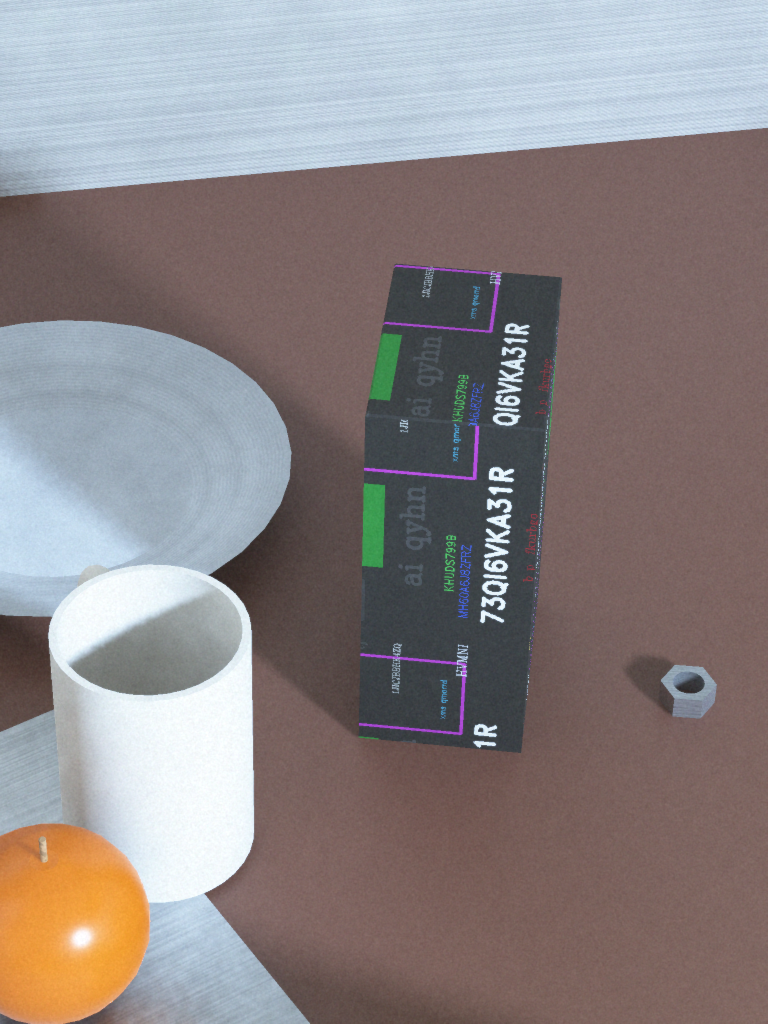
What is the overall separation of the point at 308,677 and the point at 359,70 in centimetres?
37.9

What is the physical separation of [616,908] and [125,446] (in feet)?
1.075

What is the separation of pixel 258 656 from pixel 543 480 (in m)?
0.155

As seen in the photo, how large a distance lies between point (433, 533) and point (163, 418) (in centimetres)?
24.7

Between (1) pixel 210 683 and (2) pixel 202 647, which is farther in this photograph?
(2) pixel 202 647

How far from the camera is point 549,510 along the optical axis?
1185 millimetres

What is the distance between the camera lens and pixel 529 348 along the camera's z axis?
3.295ft

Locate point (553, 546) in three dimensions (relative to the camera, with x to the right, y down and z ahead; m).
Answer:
(0.072, 0.015, 1.167)

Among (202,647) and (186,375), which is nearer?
(202,647)

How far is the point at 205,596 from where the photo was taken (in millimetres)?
993

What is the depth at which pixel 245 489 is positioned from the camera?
1.169 metres

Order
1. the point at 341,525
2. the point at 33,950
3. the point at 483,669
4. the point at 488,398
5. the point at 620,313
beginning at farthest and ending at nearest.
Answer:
the point at 620,313, the point at 341,525, the point at 483,669, the point at 488,398, the point at 33,950

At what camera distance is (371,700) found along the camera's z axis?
41.80 inches

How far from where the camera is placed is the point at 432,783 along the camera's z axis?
105.8cm

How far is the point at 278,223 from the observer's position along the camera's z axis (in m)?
1.347

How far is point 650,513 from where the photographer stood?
46.63 inches

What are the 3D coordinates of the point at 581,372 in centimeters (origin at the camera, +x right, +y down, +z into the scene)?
(9.0, -6.4, 126.0)
